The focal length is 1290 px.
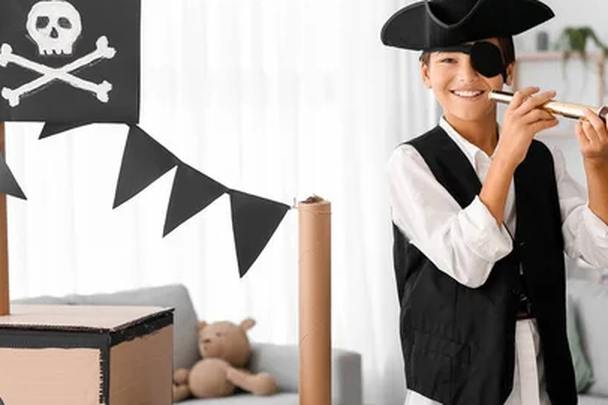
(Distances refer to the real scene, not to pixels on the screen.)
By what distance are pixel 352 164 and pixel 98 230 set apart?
1.45 m

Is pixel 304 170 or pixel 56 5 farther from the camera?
pixel 304 170

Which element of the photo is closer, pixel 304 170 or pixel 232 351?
pixel 232 351

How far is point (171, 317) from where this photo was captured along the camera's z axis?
5.63 feet

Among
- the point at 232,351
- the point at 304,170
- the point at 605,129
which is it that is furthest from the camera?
the point at 304,170

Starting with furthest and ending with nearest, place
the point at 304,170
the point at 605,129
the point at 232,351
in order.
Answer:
the point at 304,170
the point at 232,351
the point at 605,129

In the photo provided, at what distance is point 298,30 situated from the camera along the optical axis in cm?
580

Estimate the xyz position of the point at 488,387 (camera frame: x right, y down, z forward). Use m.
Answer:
(0.24, 0.24, 1.68)

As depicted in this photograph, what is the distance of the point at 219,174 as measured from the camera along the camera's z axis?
5.48 m

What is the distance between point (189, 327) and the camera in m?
4.66

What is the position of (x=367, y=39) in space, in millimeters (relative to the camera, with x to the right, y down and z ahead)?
(301, -767, 6092)

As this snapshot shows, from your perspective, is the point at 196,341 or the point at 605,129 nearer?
the point at 605,129

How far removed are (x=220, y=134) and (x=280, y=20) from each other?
23.4 inches

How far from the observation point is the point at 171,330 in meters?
1.73

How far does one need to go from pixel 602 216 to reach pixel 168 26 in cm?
378

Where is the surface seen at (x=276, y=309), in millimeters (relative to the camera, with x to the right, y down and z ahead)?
(-121, 468, 5646)

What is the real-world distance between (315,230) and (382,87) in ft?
15.1

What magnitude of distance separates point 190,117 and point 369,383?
1.59 m

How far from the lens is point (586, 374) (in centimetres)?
475

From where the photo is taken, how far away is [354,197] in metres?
5.98

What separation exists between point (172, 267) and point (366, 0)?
165 cm

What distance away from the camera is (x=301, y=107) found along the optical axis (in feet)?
19.1

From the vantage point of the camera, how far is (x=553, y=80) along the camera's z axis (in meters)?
7.04
